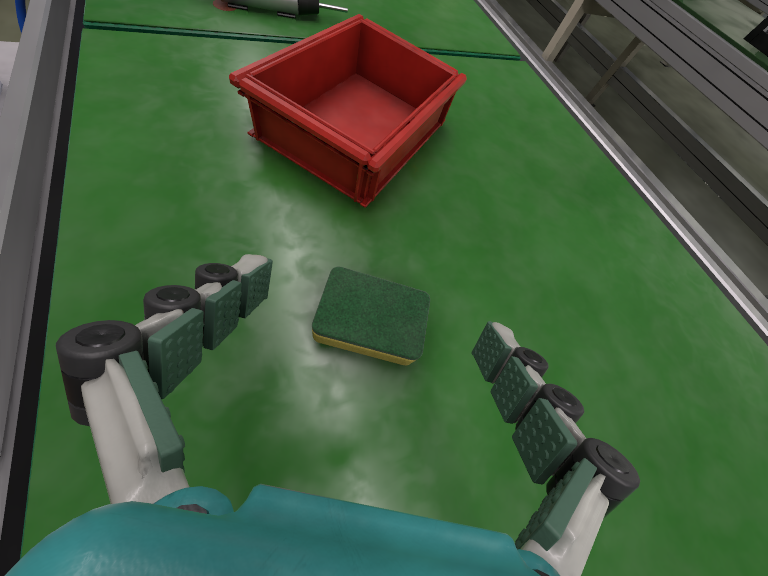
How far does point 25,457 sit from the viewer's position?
19.6 cm

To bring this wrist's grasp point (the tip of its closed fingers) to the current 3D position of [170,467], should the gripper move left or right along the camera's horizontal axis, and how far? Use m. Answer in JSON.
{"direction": "left", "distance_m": 0.038}

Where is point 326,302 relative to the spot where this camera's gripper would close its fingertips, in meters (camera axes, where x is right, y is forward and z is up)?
(-0.045, 0.083, -0.001)

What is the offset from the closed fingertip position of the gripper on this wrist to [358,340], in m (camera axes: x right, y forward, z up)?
(-0.018, 0.075, -0.031)

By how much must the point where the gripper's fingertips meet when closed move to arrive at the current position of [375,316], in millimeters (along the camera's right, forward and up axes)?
(-4, 87, -13)

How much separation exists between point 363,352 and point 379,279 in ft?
0.22

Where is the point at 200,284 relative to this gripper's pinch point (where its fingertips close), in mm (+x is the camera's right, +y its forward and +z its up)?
(-68, -42, 13)

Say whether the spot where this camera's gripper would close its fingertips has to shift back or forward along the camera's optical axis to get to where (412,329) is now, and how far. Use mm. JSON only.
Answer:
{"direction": "forward", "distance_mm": 89}

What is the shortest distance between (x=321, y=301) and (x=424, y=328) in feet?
0.30

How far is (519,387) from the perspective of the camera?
0.368 feet

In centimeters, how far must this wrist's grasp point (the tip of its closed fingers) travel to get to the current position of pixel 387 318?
9.0

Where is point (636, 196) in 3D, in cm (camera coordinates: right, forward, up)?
(42.0, 46.2, 15.2)

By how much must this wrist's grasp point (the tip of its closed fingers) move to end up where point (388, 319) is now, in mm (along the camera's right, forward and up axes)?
(7, 88, -16)

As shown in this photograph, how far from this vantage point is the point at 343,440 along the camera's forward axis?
22.0 cm

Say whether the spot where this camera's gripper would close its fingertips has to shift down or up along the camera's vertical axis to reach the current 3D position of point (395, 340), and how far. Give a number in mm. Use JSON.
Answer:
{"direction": "down", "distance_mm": 33}

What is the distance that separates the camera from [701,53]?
1.17 m

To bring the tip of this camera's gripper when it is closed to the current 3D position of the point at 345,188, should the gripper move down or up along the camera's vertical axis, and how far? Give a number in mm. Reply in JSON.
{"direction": "up", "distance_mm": 127}

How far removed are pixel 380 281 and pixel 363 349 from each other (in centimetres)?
6.2

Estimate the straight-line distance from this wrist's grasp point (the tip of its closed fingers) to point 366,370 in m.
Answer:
0.12

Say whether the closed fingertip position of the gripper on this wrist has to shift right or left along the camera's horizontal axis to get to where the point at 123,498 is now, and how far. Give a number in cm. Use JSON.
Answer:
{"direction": "left", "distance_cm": 4.3}
